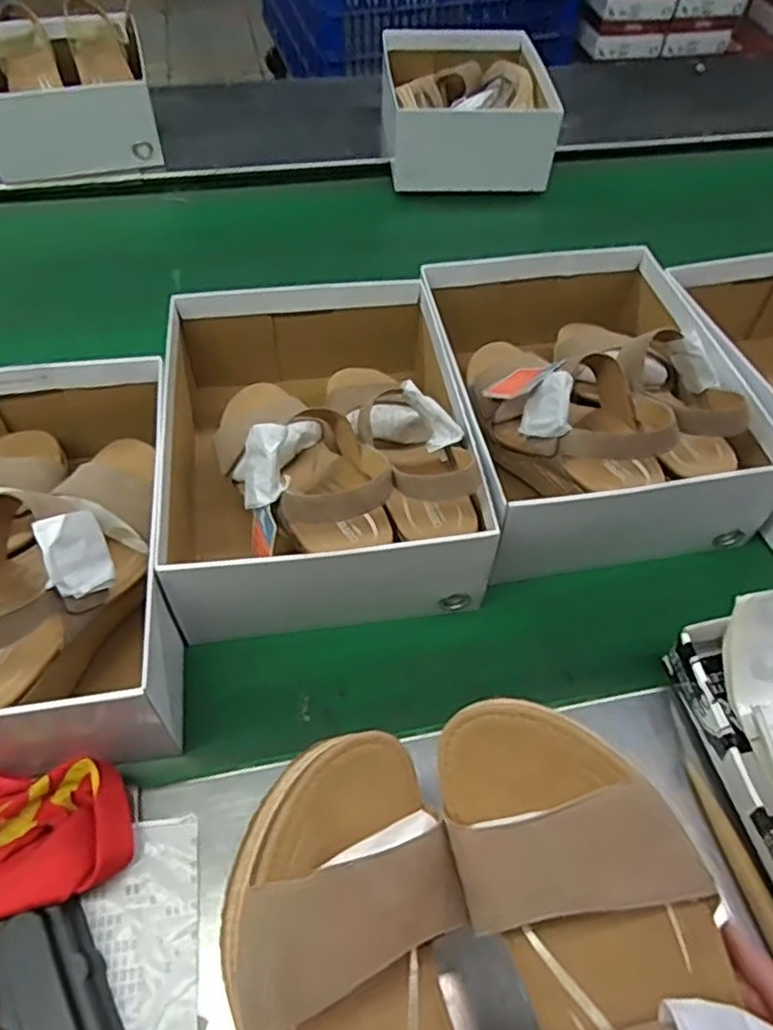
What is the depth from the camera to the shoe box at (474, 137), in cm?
96.7
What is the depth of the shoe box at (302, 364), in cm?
57.7
